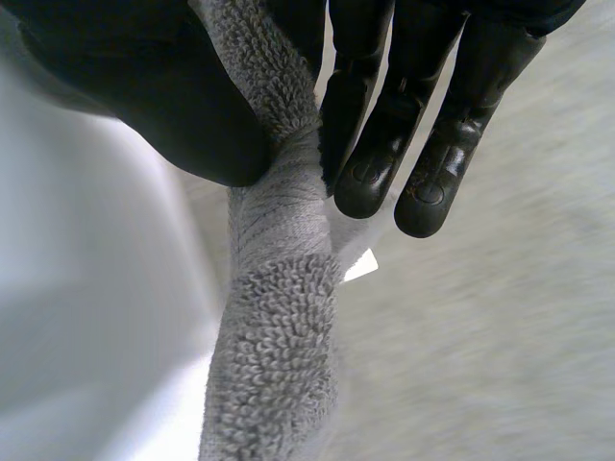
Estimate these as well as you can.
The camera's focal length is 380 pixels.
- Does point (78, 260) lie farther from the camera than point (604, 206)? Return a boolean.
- false
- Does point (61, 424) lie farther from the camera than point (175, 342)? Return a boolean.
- false
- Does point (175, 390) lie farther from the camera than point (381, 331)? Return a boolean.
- false
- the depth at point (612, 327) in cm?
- ~51.5 centimetres
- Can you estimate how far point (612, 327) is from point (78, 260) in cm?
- ~68.3 centimetres
